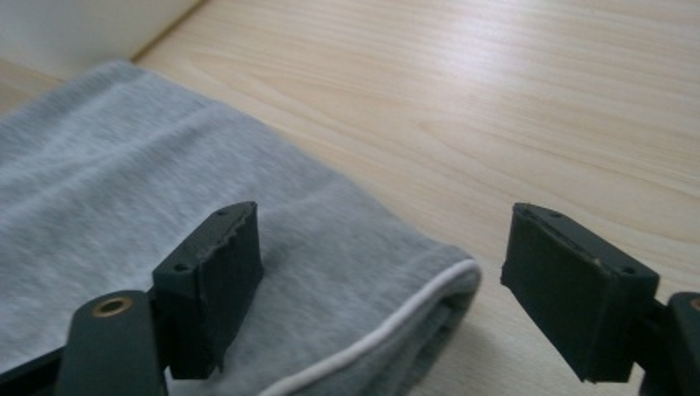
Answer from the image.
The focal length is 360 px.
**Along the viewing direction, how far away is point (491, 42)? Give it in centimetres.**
20.4 cm

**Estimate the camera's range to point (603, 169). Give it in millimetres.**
153 mm

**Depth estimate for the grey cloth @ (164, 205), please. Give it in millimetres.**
149 mm

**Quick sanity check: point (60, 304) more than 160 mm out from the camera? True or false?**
false

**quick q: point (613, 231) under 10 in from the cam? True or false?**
true

